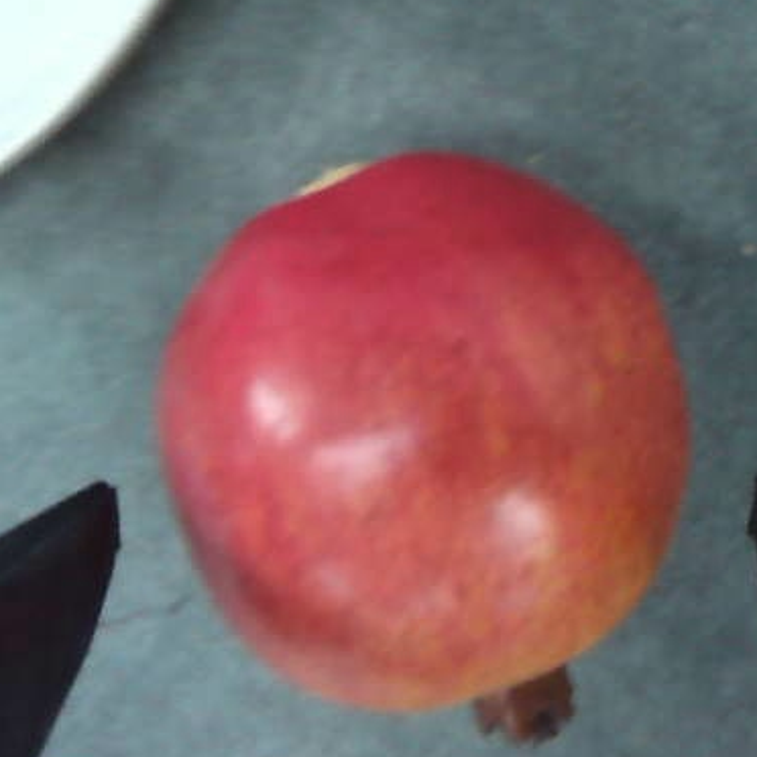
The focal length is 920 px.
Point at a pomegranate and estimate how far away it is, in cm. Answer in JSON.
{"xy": [422, 403], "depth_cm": 10.5}
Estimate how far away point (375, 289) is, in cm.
11.1
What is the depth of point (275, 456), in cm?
10.9
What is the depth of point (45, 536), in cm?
10.6
